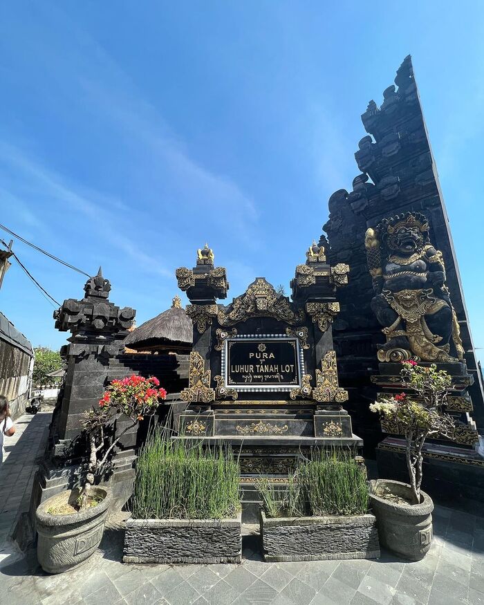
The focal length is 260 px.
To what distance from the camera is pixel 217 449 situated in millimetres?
5355

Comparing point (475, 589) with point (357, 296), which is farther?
point (357, 296)

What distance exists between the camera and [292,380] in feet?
19.0

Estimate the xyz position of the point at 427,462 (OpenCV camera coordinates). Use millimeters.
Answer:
(4080, 3510, 5684)

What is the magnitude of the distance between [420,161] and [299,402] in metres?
8.80

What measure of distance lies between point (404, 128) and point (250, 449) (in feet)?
37.5

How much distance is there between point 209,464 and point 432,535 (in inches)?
152

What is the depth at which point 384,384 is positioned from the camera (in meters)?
6.47

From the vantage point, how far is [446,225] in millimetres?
7707

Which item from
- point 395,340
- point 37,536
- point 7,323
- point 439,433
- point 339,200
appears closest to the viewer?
point 37,536

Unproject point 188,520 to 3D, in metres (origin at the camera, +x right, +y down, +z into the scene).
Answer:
(-0.79, 3.24, 3.83)

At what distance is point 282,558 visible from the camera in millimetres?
3799

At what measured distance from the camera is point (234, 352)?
19.8 ft

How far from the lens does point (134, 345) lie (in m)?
12.3

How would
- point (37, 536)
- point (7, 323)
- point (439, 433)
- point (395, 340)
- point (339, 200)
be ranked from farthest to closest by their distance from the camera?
point (7, 323) → point (339, 200) → point (395, 340) → point (439, 433) → point (37, 536)

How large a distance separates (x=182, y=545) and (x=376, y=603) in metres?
2.57

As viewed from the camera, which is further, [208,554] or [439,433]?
[439,433]

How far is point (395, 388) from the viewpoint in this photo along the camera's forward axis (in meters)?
6.45

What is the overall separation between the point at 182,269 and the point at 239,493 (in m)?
4.87

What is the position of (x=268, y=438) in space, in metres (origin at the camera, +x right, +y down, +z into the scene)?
(0.54, 2.76, 5.25)

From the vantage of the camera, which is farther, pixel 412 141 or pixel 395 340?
pixel 412 141

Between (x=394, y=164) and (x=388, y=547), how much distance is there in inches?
414

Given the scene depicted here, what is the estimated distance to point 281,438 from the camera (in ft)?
17.3
